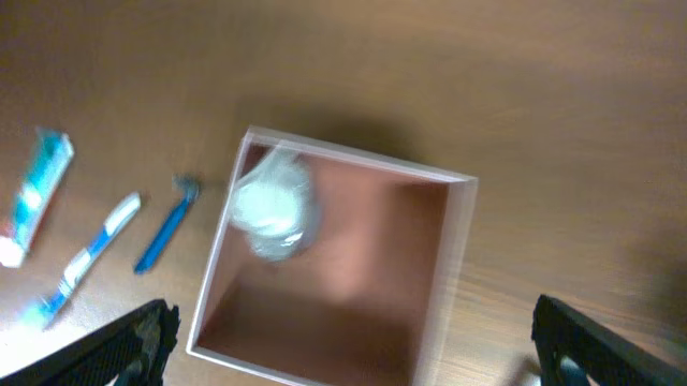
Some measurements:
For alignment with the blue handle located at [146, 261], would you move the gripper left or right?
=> Left.
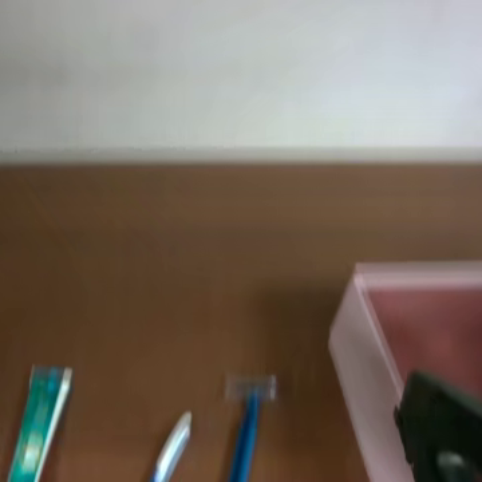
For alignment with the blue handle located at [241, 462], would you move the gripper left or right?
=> Right.
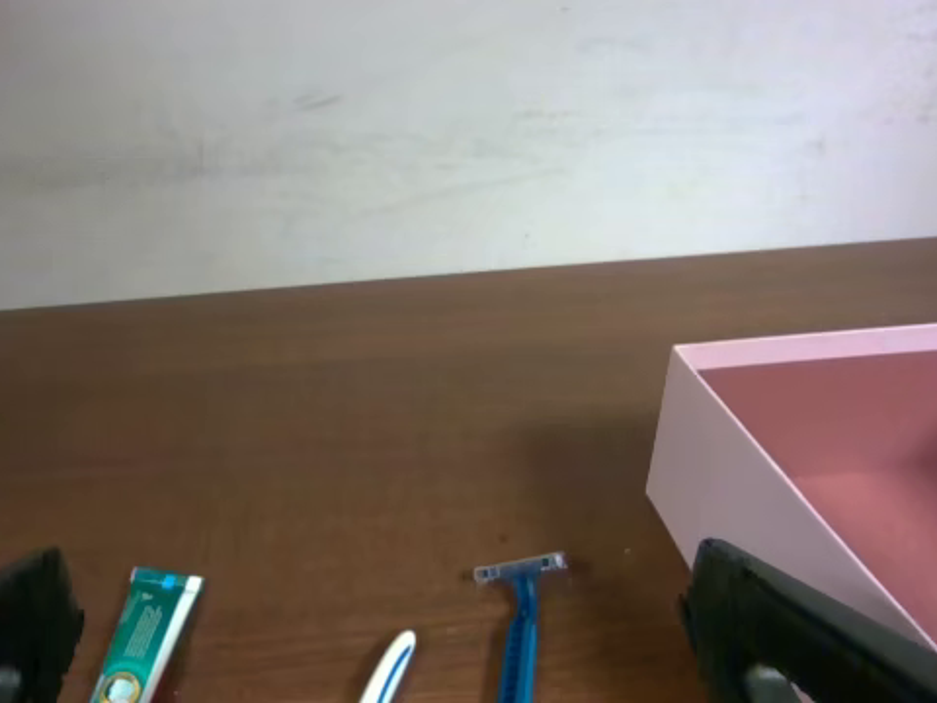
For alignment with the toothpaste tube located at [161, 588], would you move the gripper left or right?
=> Left.
